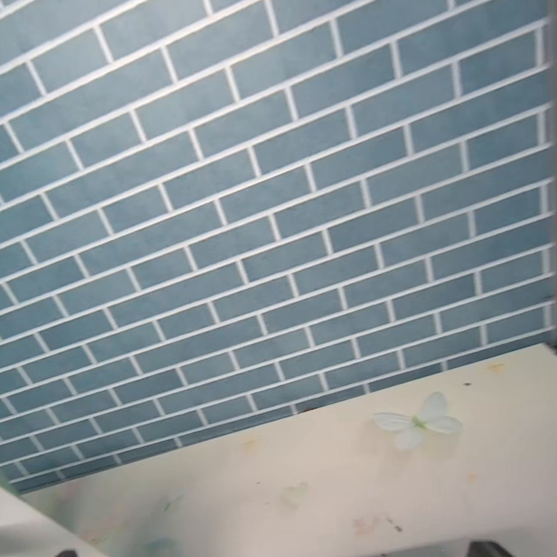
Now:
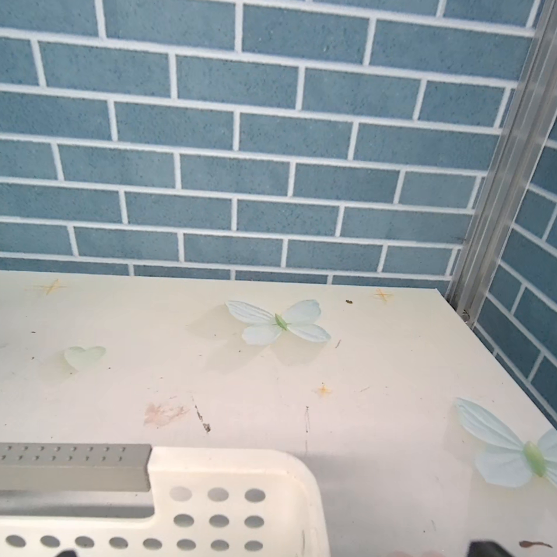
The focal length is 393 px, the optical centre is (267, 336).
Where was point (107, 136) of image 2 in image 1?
[260, 334]
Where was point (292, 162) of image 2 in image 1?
[388, 300]
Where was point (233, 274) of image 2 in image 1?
[366, 388]
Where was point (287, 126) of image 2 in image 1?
[377, 281]
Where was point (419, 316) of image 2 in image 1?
[532, 378]
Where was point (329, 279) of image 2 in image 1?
[444, 366]
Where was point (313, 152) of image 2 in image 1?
[401, 288]
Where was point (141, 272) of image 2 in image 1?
[301, 408]
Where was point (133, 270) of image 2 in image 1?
[295, 409]
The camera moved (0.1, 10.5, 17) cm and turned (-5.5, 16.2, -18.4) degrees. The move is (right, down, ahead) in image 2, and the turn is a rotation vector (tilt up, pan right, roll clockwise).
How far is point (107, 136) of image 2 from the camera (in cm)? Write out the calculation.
Match in image 1: (260, 334)
Lens distortion: small, but non-square pixels can throw off triangulation
Estimated depth ≈ 41.0 cm
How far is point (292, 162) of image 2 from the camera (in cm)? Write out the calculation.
Match in image 1: (388, 300)
Lens distortion: small, but non-square pixels can throw off triangulation
Estimated depth ≈ 42.1 cm
